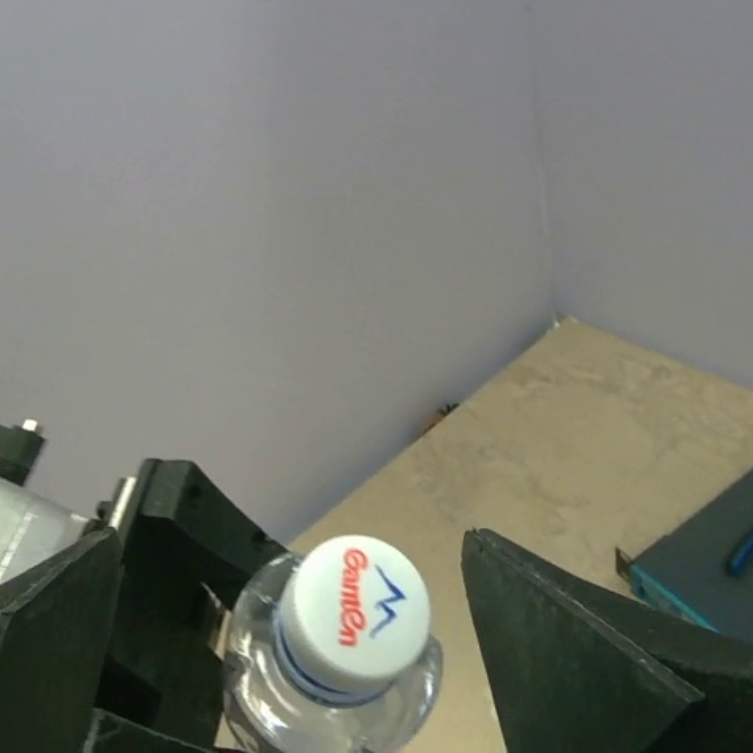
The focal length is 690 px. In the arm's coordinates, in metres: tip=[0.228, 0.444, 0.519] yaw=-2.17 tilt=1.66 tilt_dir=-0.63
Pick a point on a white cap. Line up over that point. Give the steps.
White cap: at (351, 614)
Going straight down, the gripper lands at: (299, 568)
Offset right in the picture ~ 0.010 m
Offset up in the picture ~ -0.009 m
Picture right, in the arm's axes = (cos(yaw), sin(yaw)) = (cos(-2.17), sin(-2.17)) = (-0.564, -0.826)
Picture up, in the arm's axes = (-sin(yaw), cos(yaw)) = (0.826, -0.564)
Move = offset right * picture right + offset up * picture up = 0.010 * (-0.564, -0.826) + (-0.009) * (0.826, -0.564) = (-0.013, -0.003) m
Goal = tip + move = (0.228, 0.444) + (-0.013, -0.003) = (0.215, 0.441) m
Length of the move = sqrt((-0.013)**2 + (-0.003)**2) = 0.013 m
Lined up before the move (within 0.02 m)? 0.013 < 0.02, so yes
